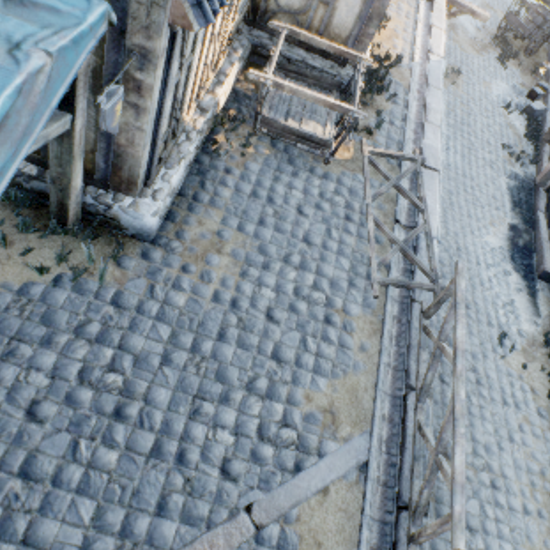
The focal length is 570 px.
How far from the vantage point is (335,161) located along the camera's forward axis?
9548mm

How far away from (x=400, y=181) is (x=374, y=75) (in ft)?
9.66

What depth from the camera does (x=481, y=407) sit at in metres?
9.79

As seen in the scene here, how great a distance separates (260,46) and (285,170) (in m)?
2.87

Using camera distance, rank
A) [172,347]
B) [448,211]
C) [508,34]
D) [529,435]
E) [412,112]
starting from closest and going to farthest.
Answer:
[172,347], [529,435], [412,112], [448,211], [508,34]

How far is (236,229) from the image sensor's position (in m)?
8.08

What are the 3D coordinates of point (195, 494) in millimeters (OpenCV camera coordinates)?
(-747, 2156, 5953)

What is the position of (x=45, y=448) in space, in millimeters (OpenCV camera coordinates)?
(-2154, 1628, 5849)

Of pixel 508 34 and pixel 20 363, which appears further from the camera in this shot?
pixel 508 34

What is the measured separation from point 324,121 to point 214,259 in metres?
3.79

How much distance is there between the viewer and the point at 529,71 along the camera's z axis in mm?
21576

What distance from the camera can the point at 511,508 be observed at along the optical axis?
336 inches

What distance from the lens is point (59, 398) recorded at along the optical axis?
6.14 m

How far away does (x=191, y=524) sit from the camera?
19.0 feet

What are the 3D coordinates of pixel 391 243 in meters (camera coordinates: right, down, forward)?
(1.87, -0.52, 8.71)

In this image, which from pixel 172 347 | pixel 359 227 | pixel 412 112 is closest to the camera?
pixel 172 347

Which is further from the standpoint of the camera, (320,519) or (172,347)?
(172,347)

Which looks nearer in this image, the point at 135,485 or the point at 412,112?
the point at 135,485

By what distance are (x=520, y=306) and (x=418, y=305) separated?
18.3 feet

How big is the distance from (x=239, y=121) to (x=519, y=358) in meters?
7.13

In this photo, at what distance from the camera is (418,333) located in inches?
304

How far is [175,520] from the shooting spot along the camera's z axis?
578 centimetres

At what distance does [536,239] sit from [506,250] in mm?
1374
